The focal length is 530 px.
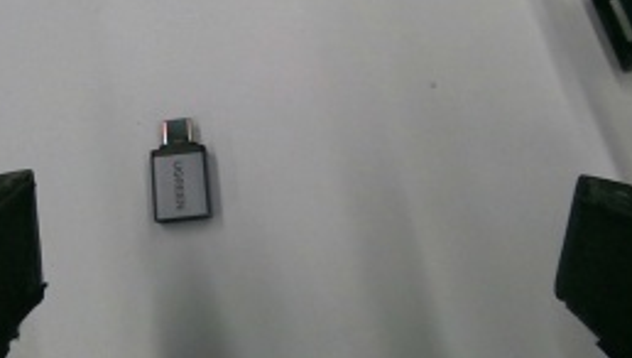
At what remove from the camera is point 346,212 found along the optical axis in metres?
0.14

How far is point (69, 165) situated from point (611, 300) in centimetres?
12.1

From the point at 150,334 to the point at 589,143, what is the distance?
0.12 m

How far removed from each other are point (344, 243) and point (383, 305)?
0.02m

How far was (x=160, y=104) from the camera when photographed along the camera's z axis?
0.14 m

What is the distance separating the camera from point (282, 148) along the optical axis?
14.2 cm

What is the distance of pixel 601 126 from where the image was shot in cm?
15.1

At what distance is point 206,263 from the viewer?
133 millimetres

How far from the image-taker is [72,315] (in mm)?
128

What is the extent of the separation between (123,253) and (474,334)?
0.09 metres

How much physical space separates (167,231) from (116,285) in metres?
0.02

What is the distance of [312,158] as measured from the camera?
142 mm

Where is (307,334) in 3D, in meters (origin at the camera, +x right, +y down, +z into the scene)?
(-0.003, 0.038, 0.132)

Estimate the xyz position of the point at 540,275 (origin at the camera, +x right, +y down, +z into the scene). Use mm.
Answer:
(54, 23, 141)

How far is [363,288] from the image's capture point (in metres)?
0.14

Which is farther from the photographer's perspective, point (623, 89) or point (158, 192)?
point (623, 89)

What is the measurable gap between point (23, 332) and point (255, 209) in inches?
2.57

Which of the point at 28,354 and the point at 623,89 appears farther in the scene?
the point at 623,89

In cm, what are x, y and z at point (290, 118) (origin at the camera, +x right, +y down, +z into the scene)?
(-0.7, -1.6, 14.3)

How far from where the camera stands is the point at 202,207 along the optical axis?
0.13 m
